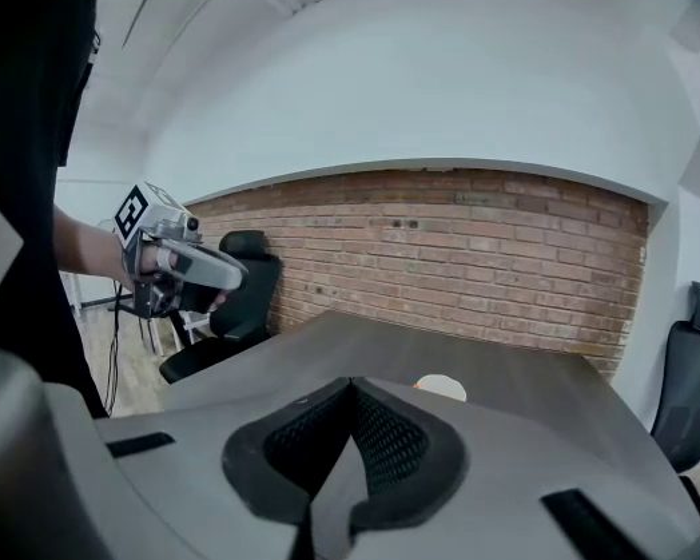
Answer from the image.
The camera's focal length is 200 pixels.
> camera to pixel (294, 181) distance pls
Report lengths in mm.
About 1050 millimetres from the camera.
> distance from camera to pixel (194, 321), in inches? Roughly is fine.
Around 49 inches.
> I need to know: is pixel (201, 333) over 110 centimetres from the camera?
yep
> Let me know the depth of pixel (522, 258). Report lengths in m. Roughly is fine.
Depth: 0.62 metres.
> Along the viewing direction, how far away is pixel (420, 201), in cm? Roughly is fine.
Roughly 78 centimetres from the viewpoint.
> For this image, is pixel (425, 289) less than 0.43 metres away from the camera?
nope
